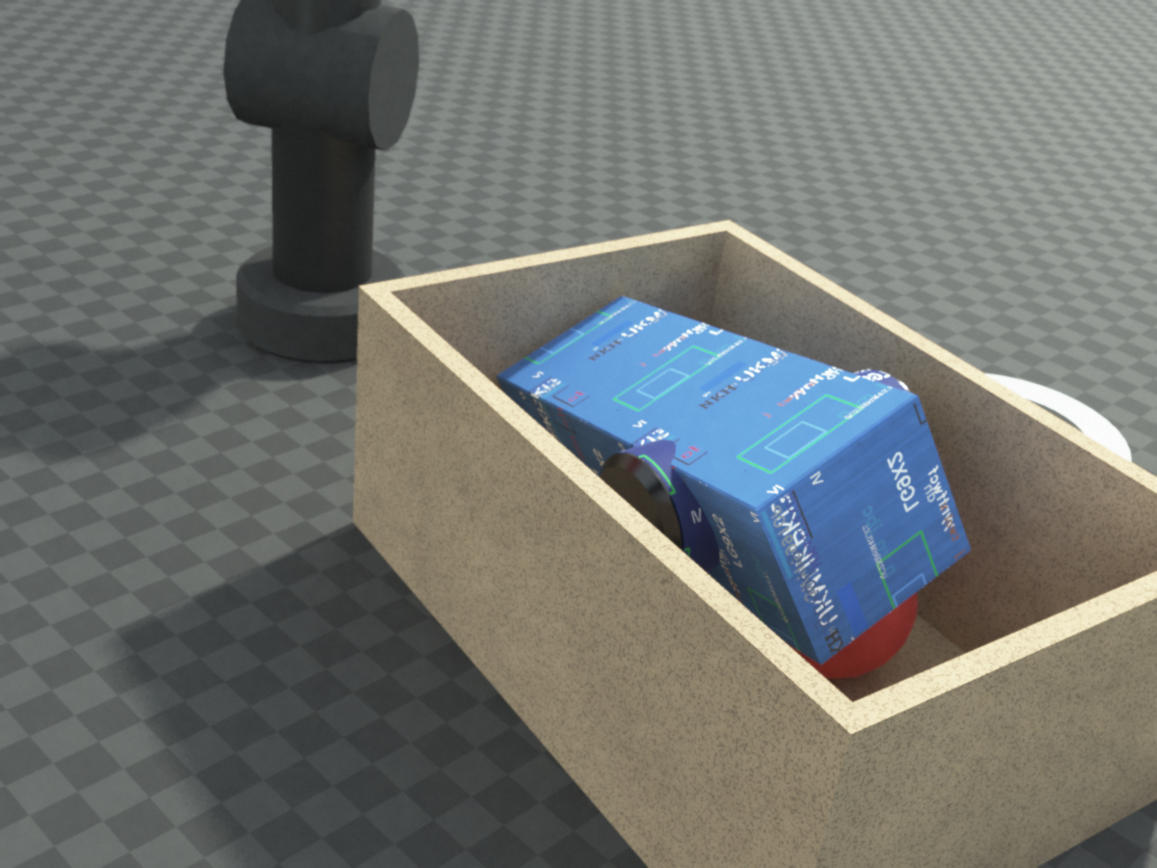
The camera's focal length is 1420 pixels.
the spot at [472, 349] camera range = 63.3 cm
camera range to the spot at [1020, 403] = 56.4 cm
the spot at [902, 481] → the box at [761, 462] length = 5.0 cm
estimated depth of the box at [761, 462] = 48.9 cm
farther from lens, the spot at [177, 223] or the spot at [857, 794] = The spot at [177, 223]
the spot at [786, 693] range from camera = 40.9 cm
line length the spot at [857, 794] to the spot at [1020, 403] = 21.6 cm
